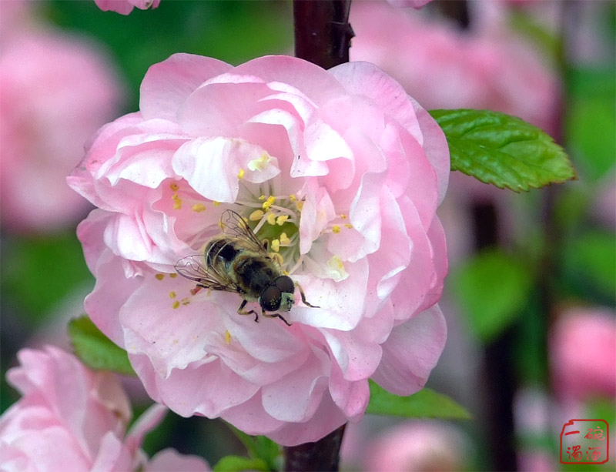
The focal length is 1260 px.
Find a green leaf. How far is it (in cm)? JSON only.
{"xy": [502, 149], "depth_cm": 13.9}
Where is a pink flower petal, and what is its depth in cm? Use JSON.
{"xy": [412, 353], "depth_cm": 12.9}
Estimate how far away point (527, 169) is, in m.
0.138
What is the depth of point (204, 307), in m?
0.140
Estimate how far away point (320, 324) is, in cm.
12.7
